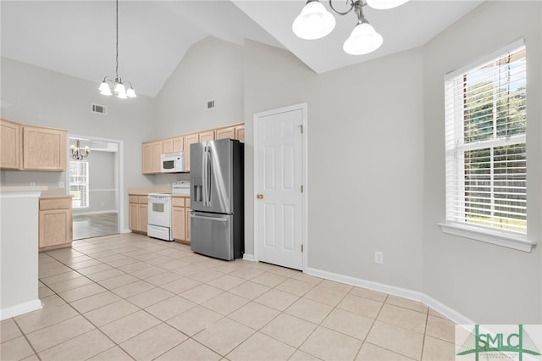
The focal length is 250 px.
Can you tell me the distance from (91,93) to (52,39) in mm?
1125

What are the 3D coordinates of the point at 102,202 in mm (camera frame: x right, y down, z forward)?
(-6464, 826, 9609)

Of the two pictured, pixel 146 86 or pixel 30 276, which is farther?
pixel 146 86

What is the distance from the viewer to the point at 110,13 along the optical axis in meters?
4.36

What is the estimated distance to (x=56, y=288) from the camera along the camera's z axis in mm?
2762

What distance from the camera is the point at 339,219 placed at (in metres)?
2.96

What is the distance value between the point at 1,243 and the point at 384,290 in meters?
3.60

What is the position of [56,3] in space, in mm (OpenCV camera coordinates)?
(-3449, -2837, 4035)

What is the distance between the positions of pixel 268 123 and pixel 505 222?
2709 millimetres

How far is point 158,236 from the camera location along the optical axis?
5.17 metres

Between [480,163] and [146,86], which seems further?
[146,86]

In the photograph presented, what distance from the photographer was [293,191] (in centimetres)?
336

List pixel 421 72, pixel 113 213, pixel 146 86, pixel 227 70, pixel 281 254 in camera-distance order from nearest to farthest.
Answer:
1. pixel 421 72
2. pixel 281 254
3. pixel 227 70
4. pixel 146 86
5. pixel 113 213

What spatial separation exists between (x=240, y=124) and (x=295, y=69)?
1.48 metres

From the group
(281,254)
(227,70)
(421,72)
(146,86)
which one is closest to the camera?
(421,72)

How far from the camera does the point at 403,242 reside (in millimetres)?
2568

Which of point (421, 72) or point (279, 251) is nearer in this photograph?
point (421, 72)

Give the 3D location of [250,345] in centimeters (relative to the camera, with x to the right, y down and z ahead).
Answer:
(-15, 118, 180)

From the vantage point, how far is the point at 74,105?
16.8 ft

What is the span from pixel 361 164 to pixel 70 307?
3209 mm

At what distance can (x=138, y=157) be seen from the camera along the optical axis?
6.16 meters

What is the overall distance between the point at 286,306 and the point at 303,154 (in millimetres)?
1771

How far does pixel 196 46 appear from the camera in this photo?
551 centimetres
